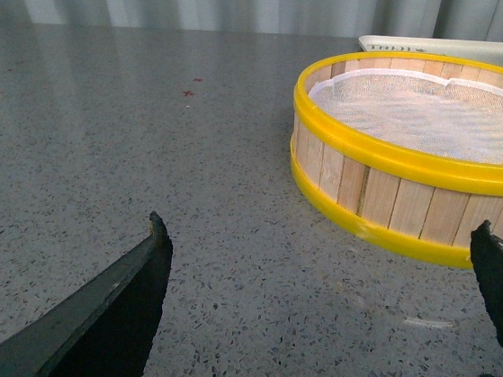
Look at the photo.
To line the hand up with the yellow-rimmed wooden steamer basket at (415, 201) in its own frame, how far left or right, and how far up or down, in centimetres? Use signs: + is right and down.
6.1, 4.5

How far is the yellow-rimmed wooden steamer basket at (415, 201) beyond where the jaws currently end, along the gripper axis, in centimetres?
8.1

